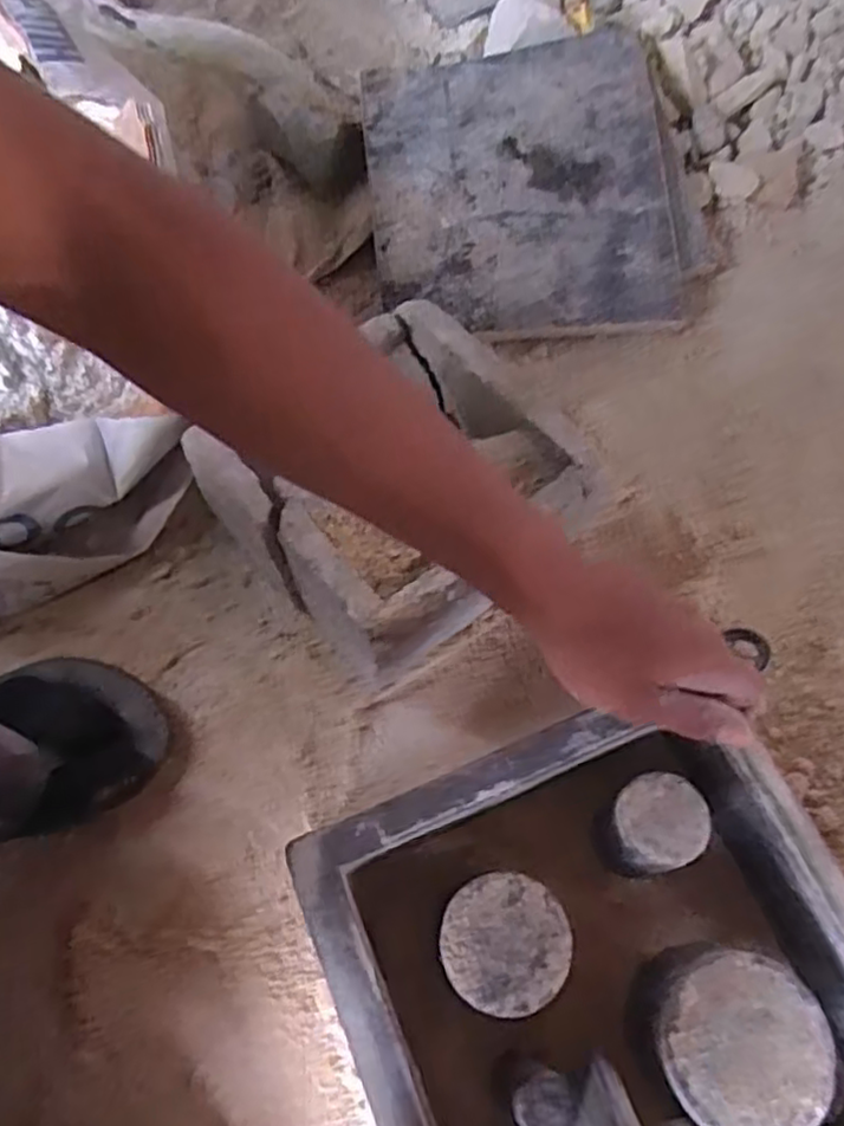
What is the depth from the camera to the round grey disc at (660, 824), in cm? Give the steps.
Edges: (595, 825), (713, 825)
Actual span parallel to the image plane ≈ 6.1 cm
Span in pixels = 713 − 595 = 118 px
Focal length ≈ 780 px
Depth = focal length × actual span / span in pixels = 780 × 6.1 / 118 = 40.3 cm
